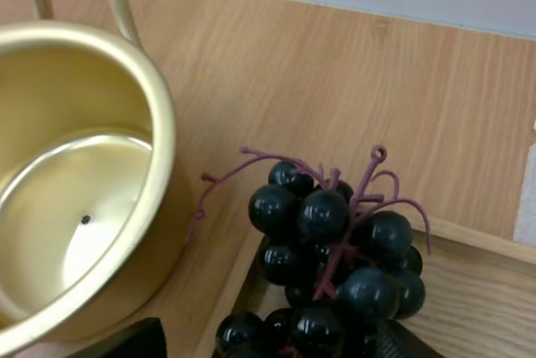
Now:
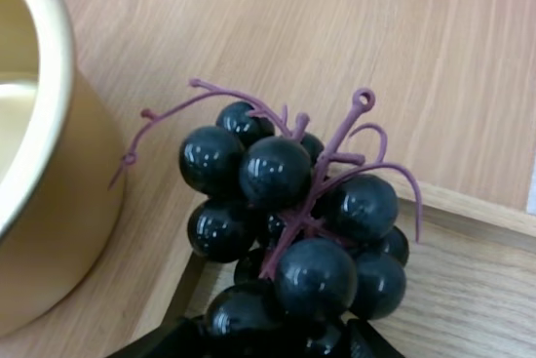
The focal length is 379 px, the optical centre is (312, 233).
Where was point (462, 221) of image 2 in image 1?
[459, 247]
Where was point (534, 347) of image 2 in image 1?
[519, 347]
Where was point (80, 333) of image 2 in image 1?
hidden
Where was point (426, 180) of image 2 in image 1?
[431, 215]
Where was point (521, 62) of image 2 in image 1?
[509, 119]
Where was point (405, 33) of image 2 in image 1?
[414, 95]
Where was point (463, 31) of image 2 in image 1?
[461, 93]
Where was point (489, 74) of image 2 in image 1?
[483, 128]
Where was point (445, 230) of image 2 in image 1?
[447, 254]
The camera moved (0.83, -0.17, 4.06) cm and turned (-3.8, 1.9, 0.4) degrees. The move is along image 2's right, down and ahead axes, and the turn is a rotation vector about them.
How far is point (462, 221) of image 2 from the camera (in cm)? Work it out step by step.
Same point in image 1: (459, 247)
Lens distortion: small
Without the rotation = (459, 247) rotated by (3.8, -1.9, -0.4) degrees = (445, 221)
Parallax in x = 445 - 462 = -17 px
Pixels from centre = 445 - 312 = 133 px
Depth = (focal length · move right - pixels from centre · move ahead) / parallax = (379 · 0.83 - 133 · 4.06) / (-17) = (314.57 - 539.98) / (-17) = -225.41 / (-17) = 13.3 cm
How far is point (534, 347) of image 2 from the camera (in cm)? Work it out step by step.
Same point in image 1: (519, 347)
Lens distortion: small
Without the rotation = (519, 347) rotated by (3.8, -1.9, -0.4) degrees = (500, 317)
Parallax in x = 500 - 534 = -34 px
Pixels from centre = 500 - 312 = 188 px
Depth = (focal length · move right - pixels from centre · move ahead) / parallax = (379 · 0.83 - 188 · 4.06) / (-34) = (314.57 - 763.28) / (-34) = -448.71 / (-34) = 13.2 cm
